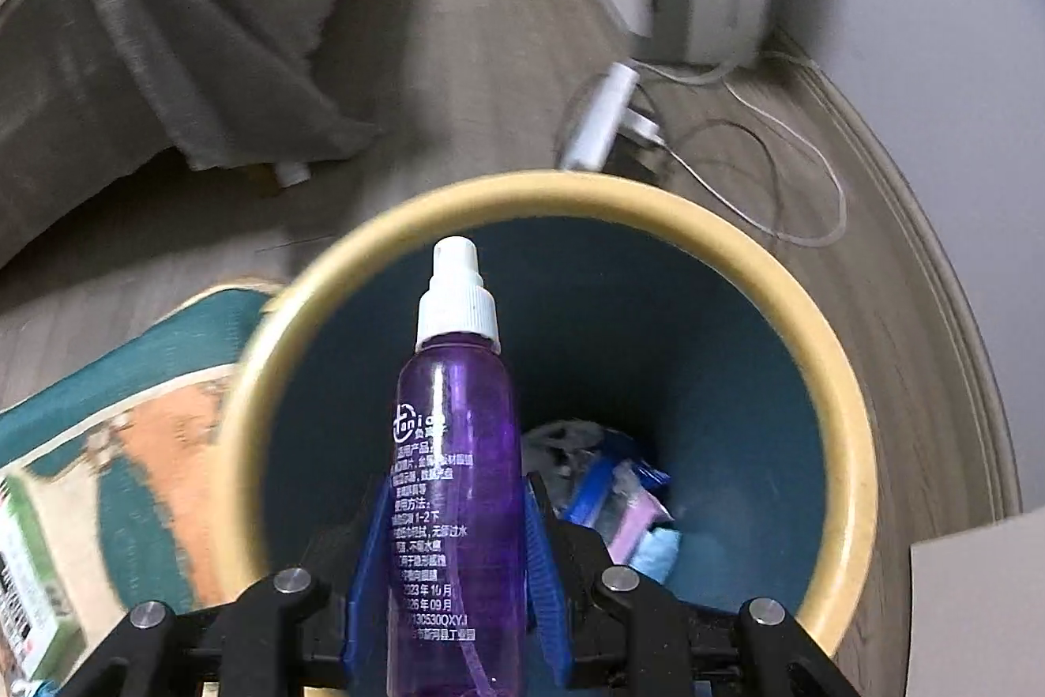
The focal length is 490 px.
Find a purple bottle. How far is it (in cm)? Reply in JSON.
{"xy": [456, 592], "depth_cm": 9.3}
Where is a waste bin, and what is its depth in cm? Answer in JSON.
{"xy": [640, 317], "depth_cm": 24.2}
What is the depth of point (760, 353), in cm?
18.5
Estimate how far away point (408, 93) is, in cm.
67.5
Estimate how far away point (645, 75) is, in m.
0.612
